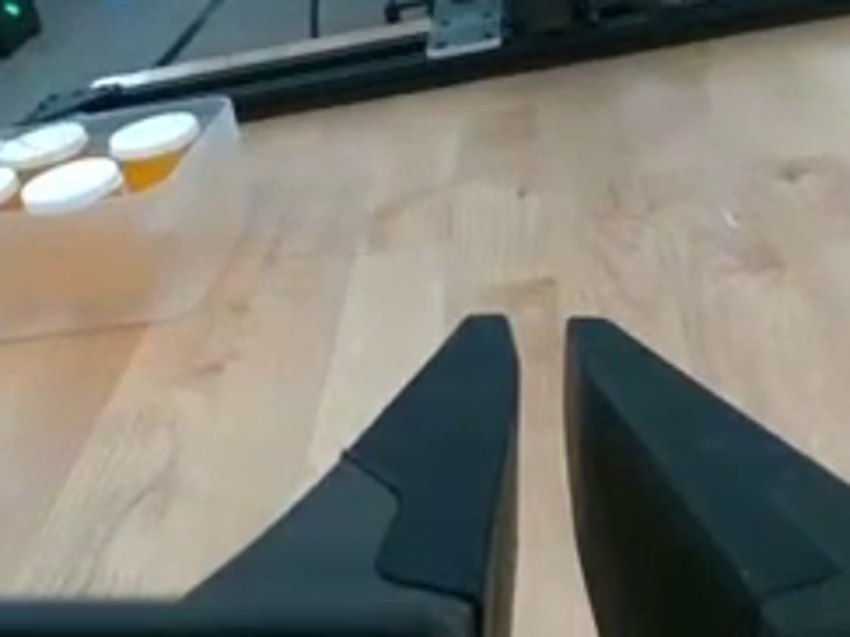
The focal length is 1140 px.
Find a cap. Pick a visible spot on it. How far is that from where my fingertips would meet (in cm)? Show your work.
Where the fingertips would meet: pixel (544, 373), depth ≈ 11.0 cm
Cap: pixel (75, 183), depth ≈ 51.6 cm
Ahead = object depth - fingertip depth = 51.6 - 11.0 = 40.6 cm
Right of the fingertips ≈ -17.6 cm
Down from the fingertips ≈ -1.5 cm
Straight-line distance = √(ahead² + right² + down²) = √(40.6² + (-17.6)² + (-1.5)²) = 44.3 cm
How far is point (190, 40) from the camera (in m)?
3.61
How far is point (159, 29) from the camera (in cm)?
385.4
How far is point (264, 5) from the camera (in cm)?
383.7
